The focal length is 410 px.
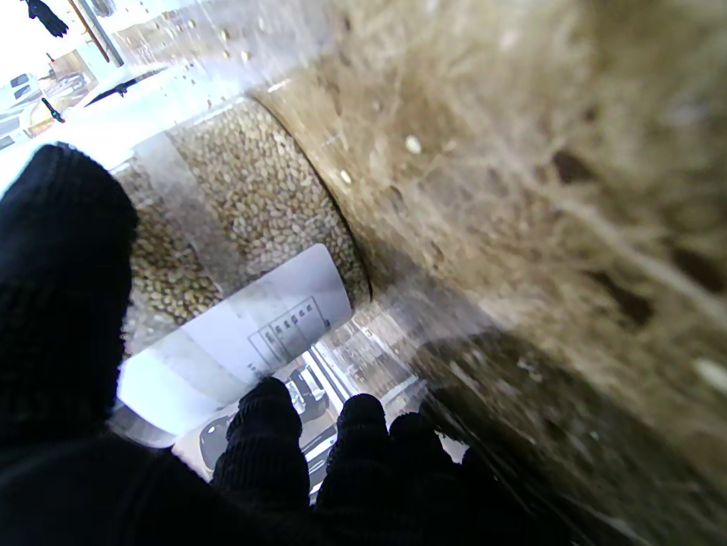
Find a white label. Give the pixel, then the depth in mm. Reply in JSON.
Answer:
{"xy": [258, 326], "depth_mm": 100}

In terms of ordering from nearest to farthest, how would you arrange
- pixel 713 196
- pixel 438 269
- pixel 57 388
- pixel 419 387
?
pixel 713 196
pixel 57 388
pixel 438 269
pixel 419 387

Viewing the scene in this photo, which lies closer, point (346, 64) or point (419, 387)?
point (346, 64)

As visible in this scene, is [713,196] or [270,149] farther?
[270,149]

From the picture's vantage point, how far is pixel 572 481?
0.082 m

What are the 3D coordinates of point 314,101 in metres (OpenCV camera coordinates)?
(-0.010, -0.034, 0.083)

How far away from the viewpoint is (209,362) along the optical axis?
0.320ft

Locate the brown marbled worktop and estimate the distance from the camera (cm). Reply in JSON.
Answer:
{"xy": [569, 228], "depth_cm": 4.6}

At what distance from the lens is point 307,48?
2.89 inches

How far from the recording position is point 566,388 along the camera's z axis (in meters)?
0.065

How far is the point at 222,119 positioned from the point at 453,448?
0.126 m

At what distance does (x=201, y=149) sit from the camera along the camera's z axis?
0.318 feet

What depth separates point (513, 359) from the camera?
0.074m

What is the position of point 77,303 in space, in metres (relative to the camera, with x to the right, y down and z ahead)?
(-0.043, 0.005, 0.060)

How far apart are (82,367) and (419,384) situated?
0.355ft

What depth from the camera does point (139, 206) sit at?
3.44 inches

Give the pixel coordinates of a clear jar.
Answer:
(243, 228)

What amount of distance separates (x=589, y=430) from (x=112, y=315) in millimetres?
78

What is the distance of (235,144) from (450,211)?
5.9cm

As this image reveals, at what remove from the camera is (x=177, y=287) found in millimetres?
89
